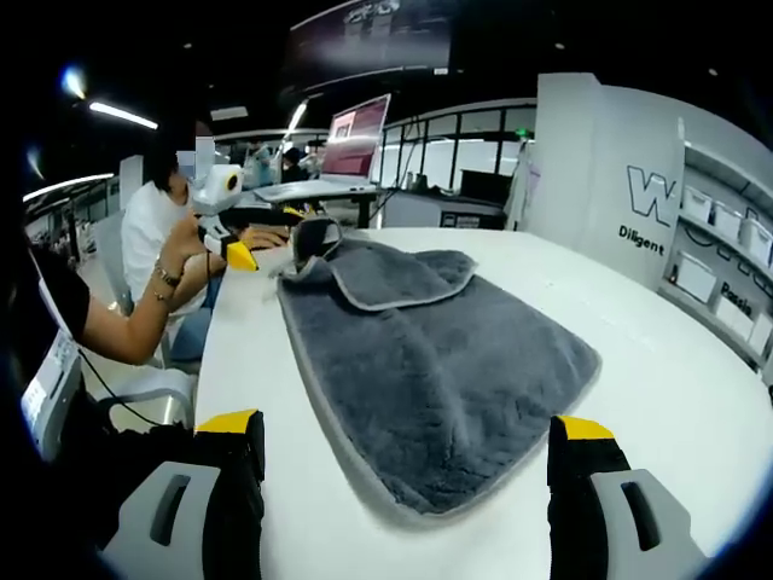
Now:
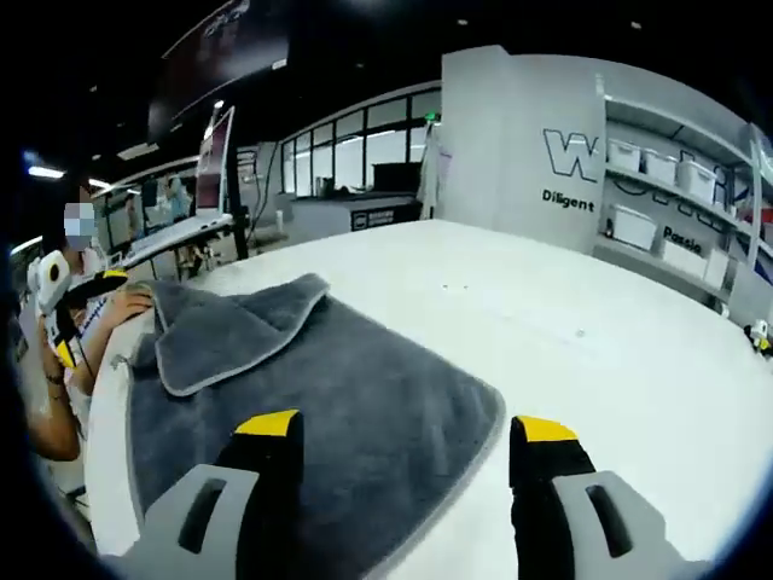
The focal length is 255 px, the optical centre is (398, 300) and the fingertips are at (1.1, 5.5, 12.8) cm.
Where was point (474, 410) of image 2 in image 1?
[586, 355]
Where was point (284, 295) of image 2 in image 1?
[448, 258]
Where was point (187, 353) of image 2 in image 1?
[368, 280]
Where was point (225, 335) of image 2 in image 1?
[402, 275]
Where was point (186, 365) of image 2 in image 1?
[370, 288]
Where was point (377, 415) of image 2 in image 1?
[532, 343]
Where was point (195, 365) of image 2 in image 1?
[378, 290]
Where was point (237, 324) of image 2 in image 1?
[412, 269]
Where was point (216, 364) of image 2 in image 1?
[398, 293]
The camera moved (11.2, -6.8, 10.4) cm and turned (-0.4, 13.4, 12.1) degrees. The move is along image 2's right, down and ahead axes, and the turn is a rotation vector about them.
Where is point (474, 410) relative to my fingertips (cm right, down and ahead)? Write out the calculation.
Same point in image 1: (586, 355)
Lens distortion: too large to triangulate
Depth ≈ 18.7 cm
Right of the camera ≈ 6.2 cm
Down from the camera ≈ 9.0 cm
From the fingertips = (right, down, depth) − fingertips = (6.2, 9.0, 18.7) − (1.1, 5.5, 12.8) = (5.1, 3.5, 5.9) cm
Between the fingers? no
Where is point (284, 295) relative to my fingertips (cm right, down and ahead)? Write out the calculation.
Same point in image 1: (448, 258)
Lens distortion: too large to triangulate
Depth ≈ 29.6 cm
Right of the camera ≈ -14.2 cm
Down from the camera ≈ -0.6 cm
From the fingertips = (right, down, depth) − fingertips = (-14.2, -0.6, 29.6) − (1.1, 5.5, 12.8) = (-15.3, -6.1, 16.8) cm
Between the fingers? no
